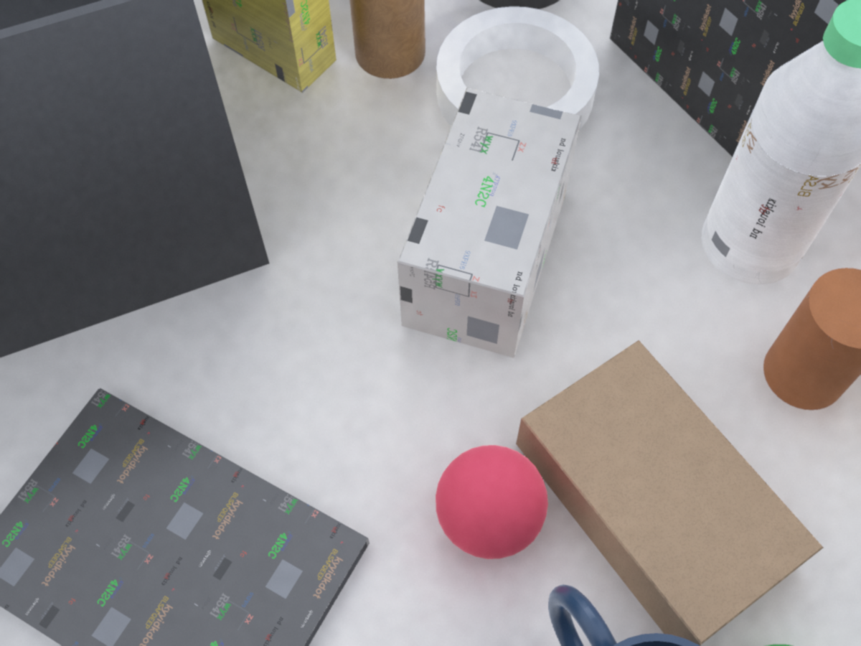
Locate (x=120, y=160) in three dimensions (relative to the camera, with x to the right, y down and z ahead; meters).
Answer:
(-0.149, -0.078, 0.469)

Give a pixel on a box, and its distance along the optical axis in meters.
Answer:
(664, 495), 0.485 meters

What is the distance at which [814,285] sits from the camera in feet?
1.627

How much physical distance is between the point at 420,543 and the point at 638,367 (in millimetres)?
148

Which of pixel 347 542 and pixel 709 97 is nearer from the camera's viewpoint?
pixel 347 542

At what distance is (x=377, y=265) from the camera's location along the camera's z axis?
0.593m

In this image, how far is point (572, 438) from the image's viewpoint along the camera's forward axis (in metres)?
0.500

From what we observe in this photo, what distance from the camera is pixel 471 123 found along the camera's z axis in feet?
1.808

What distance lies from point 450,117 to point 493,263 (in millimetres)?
165

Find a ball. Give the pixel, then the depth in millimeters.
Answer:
[491, 502], 467 millimeters

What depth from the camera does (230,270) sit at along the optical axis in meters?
0.584

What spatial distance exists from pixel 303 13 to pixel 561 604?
387 mm

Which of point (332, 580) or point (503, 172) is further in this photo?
point (503, 172)

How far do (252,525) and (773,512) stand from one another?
263 mm

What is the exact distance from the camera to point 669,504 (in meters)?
0.483

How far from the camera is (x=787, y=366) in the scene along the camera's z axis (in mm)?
528

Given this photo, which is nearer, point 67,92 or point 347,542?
point 67,92

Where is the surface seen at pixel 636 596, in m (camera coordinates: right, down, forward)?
(0.105, 0.139, 0.498)

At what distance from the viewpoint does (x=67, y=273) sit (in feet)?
1.722
